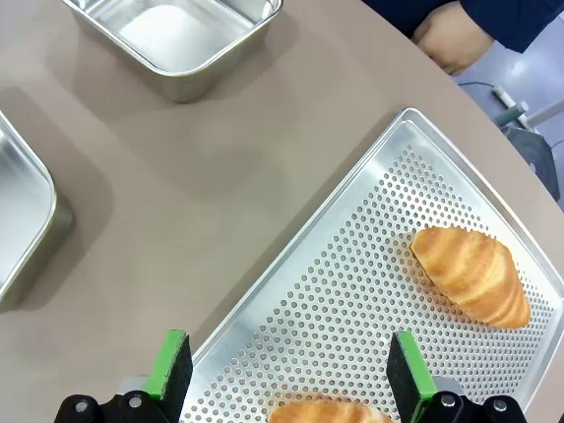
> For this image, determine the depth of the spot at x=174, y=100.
27.3 cm
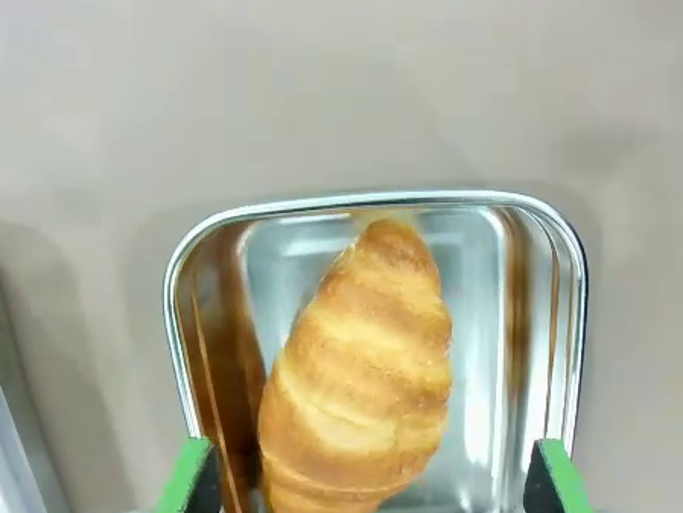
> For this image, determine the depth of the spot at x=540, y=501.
11.2 cm
